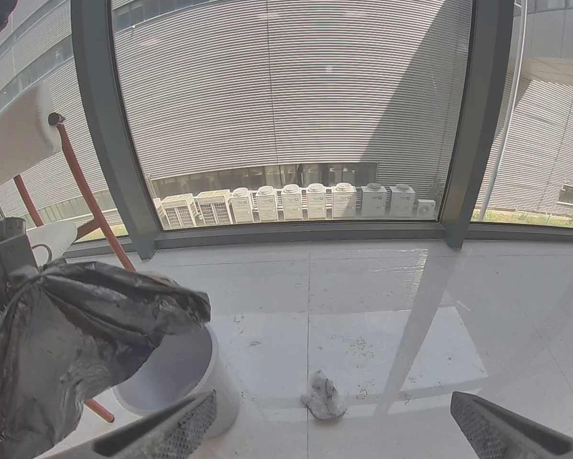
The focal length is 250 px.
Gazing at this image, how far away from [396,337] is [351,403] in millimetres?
247

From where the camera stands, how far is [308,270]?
940 millimetres

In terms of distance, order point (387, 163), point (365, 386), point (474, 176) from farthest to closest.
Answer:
point (387, 163) > point (474, 176) > point (365, 386)

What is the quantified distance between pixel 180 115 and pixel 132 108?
234 millimetres

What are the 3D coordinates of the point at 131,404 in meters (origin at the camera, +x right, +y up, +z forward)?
(-0.297, -0.292, 0.345)

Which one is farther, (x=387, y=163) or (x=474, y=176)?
(x=387, y=163)

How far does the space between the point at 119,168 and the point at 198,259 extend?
1.673 ft

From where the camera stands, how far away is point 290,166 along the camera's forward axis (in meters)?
1.048

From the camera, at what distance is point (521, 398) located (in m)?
0.361

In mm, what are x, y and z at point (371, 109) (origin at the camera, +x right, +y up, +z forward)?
(311, 481, 899)

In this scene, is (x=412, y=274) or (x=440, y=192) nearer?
(x=412, y=274)

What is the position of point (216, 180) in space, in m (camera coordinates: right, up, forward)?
(-0.309, 0.219, 1.102)

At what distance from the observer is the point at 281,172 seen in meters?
1.064

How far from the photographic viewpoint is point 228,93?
92.5 centimetres

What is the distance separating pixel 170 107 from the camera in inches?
37.80

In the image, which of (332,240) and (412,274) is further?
(332,240)

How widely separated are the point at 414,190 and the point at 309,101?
1.943 ft

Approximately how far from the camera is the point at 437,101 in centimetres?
84.0

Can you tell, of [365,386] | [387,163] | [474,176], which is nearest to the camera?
[365,386]

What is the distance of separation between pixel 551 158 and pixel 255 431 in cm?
171.0

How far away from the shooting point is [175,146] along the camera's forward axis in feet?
3.406

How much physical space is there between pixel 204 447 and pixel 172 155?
1065mm

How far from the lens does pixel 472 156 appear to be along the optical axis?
2.562 ft
